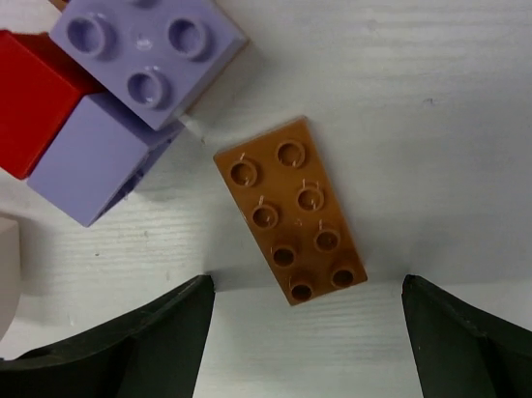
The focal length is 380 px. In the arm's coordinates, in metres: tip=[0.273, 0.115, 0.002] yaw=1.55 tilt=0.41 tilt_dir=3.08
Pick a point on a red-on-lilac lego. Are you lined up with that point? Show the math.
Red-on-lilac lego: pixel (156, 52)
Spot straight below the gripper: (306, 283)
Error right in the picture ≈ -0.034 m
Error up in the picture ≈ 0.083 m
Picture right, in the arm's axes = (cos(yaw), sin(yaw)) = (cos(1.55), sin(1.55)) = (0.021, 1.000)
Picture up, in the arm's axes = (-sin(yaw), cos(yaw)) = (-1.000, 0.021)
Move = error right × picture right + error up × picture up = -0.034 × (0.021, 1.000) + 0.083 × (-1.000, 0.021) = (-0.084, -0.032) m
Target = tip + move = (0.273, 0.115) + (-0.084, -0.032) = (0.189, 0.083) m
Distance to move = √((-0.084)² + (-0.032)²) = 0.090 m
Lined up (within 0.02 m)? 0.090 ≥ 0.02, so no
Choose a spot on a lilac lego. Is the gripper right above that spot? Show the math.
Lilac lego: pixel (103, 150)
Spot straight below the gripper: (306, 283)
Error right in the picture ≈ -0.050 m
Error up in the picture ≈ 0.061 m
Picture right, in the arm's axes = (cos(yaw), sin(yaw)) = (cos(1.55), sin(1.55)) = (0.021, 1.000)
Picture up, in the arm's axes = (-sin(yaw), cos(yaw)) = (-1.000, 0.021)
Move = error right × picture right + error up × picture up = -0.050 × (0.021, 1.000) + 0.061 × (-1.000, 0.021) = (-0.062, -0.049) m
Target = tip + move = (0.273, 0.115) + (-0.062, -0.049) = (0.211, 0.066) m
Distance to move = √((-0.062)² + (-0.049)²) = 0.079 m
Lined up (within 0.02 m)? 0.079 ≥ 0.02, so no
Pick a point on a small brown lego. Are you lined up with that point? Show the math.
Small brown lego: pixel (274, 174)
Spot straight below the gripper: (306, 283)
Error right in the picture ≈ -0.010 m
Error up in the picture ≈ 0.047 m
Picture right, in the arm's axes = (cos(yaw), sin(yaw)) = (cos(1.55), sin(1.55)) = (0.021, 1.000)
Picture up, in the arm's axes = (-sin(yaw), cos(yaw)) = (-1.000, 0.021)
Move = error right × picture right + error up × picture up = -0.010 × (0.021, 1.000) + 0.047 × (-1.000, 0.021) = (-0.047, -0.009) m
Target = tip + move = (0.273, 0.115) + (-0.047, -0.009) = (0.226, 0.106) m
Distance to move = √((-0.047)² + (-0.009)²) = 0.048 m
Lined up (within 0.02 m)? 0.048 ≥ 0.02, so no
